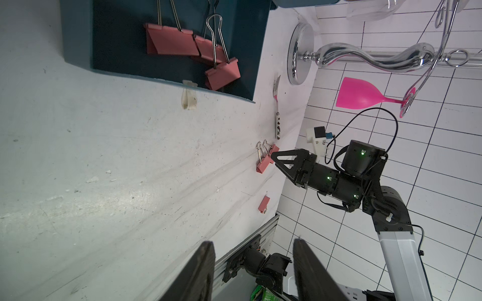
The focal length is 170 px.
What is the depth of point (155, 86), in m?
0.192
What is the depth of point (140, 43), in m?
0.166
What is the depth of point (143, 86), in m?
0.182
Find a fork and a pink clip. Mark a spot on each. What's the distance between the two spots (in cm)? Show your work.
Fork: at (277, 82), depth ~ 42.6 cm
Pink clip: at (263, 205), depth ~ 58.8 cm
Offset across the image ~ 33.9 cm
Depth offset = 58.8 - 42.6 = 16.2 cm
Total distance = sqrt(offset across the image**2 + depth offset**2) = sqrt(33.9**2 + 16.2**2) = 37.6 cm
